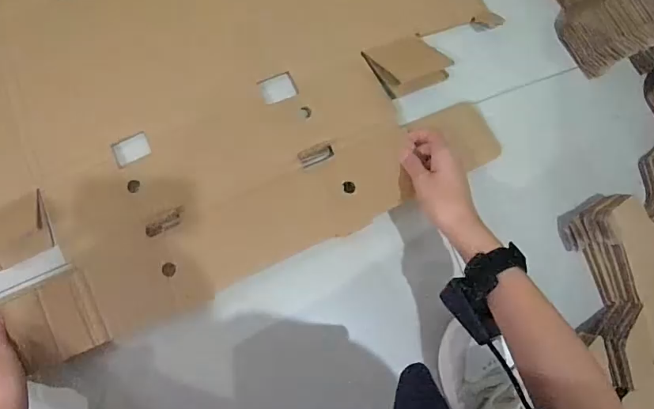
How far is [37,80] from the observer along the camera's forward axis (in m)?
0.482

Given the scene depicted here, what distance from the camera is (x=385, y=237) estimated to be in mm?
522

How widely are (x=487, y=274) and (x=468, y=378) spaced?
12.8 cm

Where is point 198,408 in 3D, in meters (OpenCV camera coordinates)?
(-0.125, 0.204, 0.444)

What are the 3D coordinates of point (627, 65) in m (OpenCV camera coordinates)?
(0.518, -0.237, 0.685)

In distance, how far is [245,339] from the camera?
464mm

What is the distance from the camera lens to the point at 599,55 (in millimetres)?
618

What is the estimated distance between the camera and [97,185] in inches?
18.35

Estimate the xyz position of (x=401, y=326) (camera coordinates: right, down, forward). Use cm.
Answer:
(8.3, 13.1, 51.3)

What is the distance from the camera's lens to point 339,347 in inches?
19.24

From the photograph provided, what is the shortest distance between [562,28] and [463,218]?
444 millimetres

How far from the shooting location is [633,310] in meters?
0.530

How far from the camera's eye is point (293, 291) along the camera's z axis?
481 mm

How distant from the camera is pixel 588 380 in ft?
0.968

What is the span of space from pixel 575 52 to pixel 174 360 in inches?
27.05
